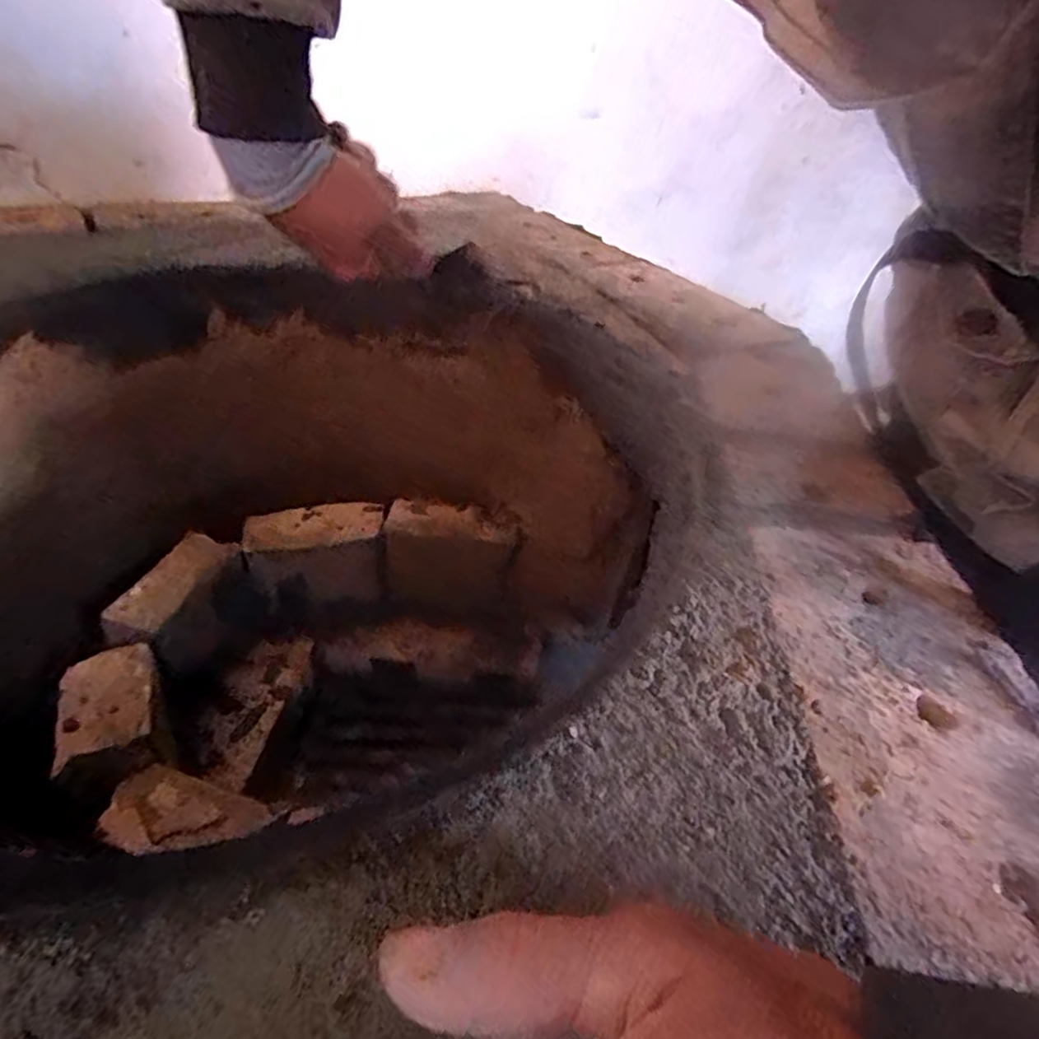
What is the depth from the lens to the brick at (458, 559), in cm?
66.0
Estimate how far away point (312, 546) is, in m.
0.621
